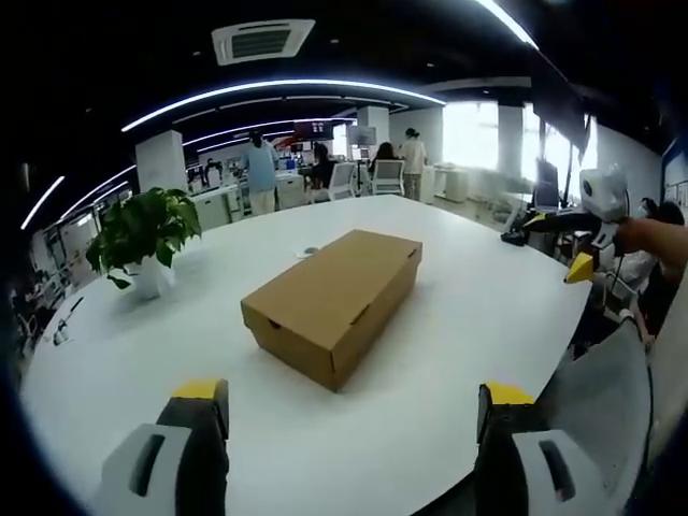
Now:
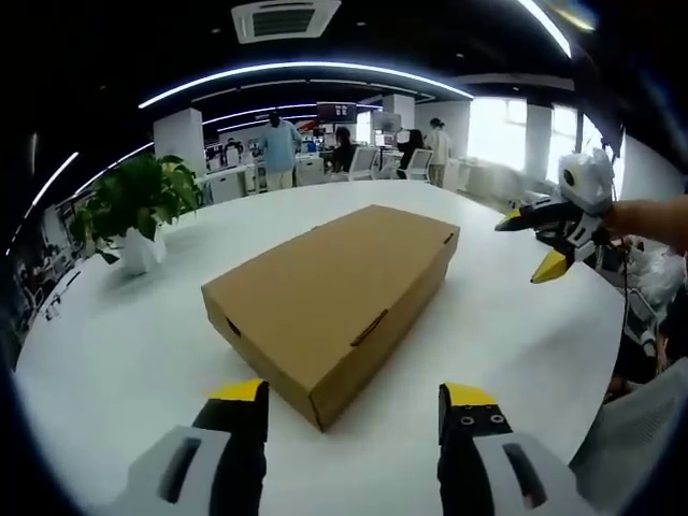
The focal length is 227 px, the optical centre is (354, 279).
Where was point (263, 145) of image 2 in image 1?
[245, 166]
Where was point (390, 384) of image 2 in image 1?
[378, 359]
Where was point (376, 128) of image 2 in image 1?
[352, 142]
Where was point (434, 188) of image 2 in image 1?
[409, 201]
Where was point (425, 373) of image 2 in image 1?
[402, 350]
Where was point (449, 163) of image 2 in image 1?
[425, 171]
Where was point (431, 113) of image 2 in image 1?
[405, 122]
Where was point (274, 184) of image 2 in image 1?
[258, 204]
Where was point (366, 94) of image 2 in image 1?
[340, 107]
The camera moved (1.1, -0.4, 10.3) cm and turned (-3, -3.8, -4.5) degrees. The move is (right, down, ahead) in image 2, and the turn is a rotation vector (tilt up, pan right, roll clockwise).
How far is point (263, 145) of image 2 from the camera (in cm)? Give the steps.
Same point in image 1: (245, 166)
Lens distortion: too large to triangulate
Depth by eye ≈ 218.1 cm
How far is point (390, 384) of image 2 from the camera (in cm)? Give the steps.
Same point in image 1: (378, 359)
Lens distortion: too large to triangulate
Depth by eye ≈ 20.4 cm
